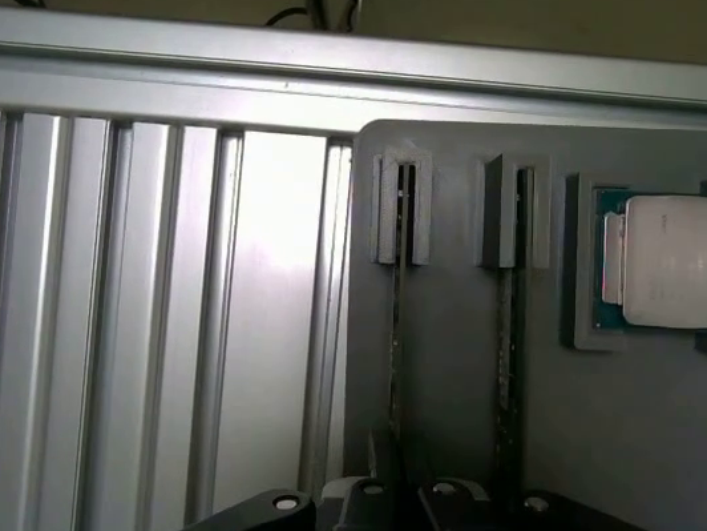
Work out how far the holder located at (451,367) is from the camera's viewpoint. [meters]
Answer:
0.176 m
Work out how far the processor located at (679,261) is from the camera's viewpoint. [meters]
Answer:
0.162 m
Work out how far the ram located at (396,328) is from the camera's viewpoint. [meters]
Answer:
0.171 m
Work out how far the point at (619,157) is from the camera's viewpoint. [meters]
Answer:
0.173 m
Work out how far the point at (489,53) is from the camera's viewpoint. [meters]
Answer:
0.186 m
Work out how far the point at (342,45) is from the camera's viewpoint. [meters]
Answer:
0.187 m
